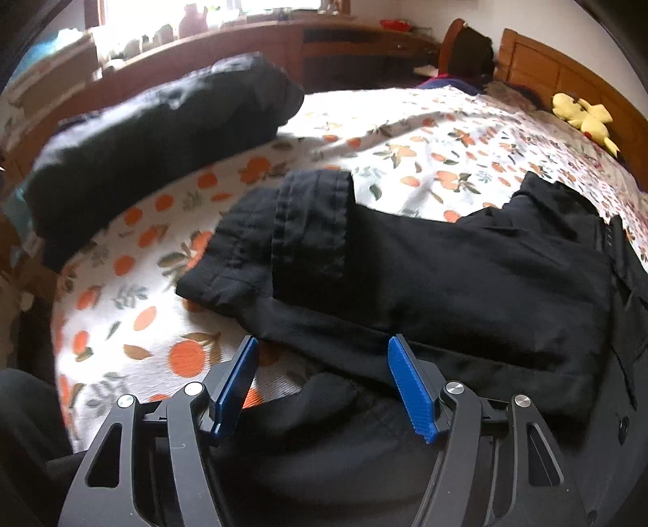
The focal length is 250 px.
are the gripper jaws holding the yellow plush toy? No, the plush toy is lying at the far end of the bed.
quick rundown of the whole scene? A black garment is spread on a bed covered in a white sheet with an orange fruit and leaf print. A dark pillow sits at the left, and a yellow plush toy is by the wooden headboard at the upper right. The gripper's black fingers with blue pads reach in from the bottom.
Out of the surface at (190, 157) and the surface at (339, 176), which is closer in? the surface at (339, 176)
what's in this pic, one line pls A black garment with its sleeve laid out on a bed with fruit-print bedding, with two gripper jaws with blue pads in front.
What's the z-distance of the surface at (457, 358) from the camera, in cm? 12 cm
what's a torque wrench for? It tightens a bolt or nut to a set torque.
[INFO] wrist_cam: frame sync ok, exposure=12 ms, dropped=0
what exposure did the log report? 12 ms
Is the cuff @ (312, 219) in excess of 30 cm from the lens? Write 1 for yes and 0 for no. 0
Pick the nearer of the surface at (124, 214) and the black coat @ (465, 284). the black coat @ (465, 284)
